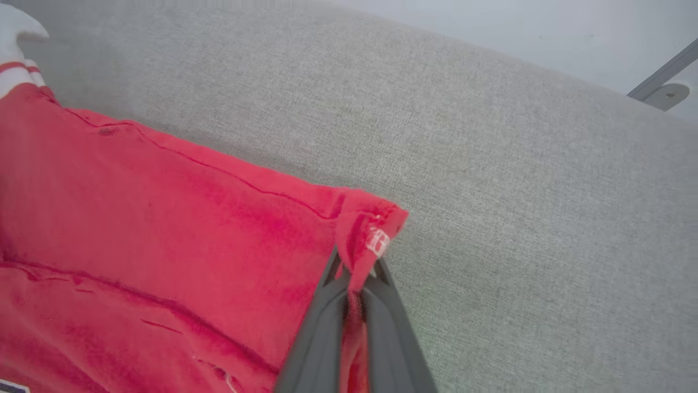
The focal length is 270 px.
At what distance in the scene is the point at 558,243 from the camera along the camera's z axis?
0.620ft

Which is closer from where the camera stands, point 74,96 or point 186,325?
point 186,325

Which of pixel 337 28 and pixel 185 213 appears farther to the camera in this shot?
pixel 337 28

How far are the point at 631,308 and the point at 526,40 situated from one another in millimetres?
351

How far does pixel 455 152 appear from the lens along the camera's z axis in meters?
0.211

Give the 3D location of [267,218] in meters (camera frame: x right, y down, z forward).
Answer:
(-0.057, 0.017, 0.188)

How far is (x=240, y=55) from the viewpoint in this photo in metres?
0.242

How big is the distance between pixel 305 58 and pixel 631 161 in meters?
0.294

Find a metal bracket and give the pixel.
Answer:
[662, 90]

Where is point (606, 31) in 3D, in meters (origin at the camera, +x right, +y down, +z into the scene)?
(0.324, -0.204, 0.324)

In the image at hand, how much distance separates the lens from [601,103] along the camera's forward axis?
24.1 centimetres

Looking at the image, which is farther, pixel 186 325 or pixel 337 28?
pixel 337 28

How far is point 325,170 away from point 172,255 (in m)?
0.121

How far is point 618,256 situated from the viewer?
0.617 ft

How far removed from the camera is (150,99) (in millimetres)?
225

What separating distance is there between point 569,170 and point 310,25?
262 mm

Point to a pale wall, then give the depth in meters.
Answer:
[518, 22], 0.350 meters

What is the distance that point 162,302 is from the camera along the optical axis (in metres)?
0.173

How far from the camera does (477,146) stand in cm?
21.3
